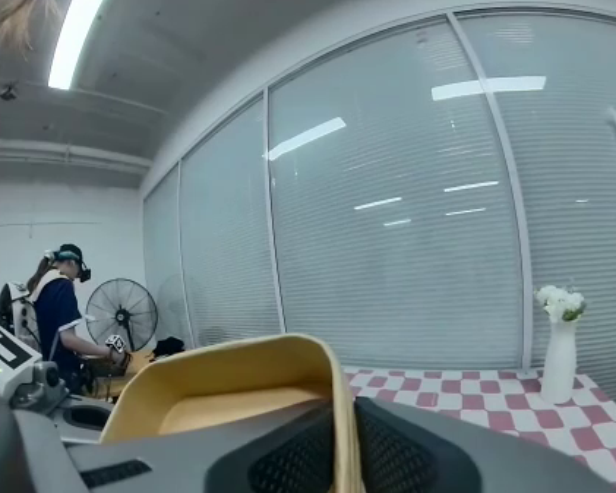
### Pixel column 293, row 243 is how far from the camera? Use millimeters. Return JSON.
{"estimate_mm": 1105}

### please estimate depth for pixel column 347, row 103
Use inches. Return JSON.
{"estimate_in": 38.9}

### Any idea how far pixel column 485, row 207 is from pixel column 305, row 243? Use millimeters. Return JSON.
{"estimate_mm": 772}

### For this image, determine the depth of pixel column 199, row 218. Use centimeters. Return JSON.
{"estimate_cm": 164.7}

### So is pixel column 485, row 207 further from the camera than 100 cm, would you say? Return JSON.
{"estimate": false}

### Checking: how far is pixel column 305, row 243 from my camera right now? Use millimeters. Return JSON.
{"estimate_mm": 1063}

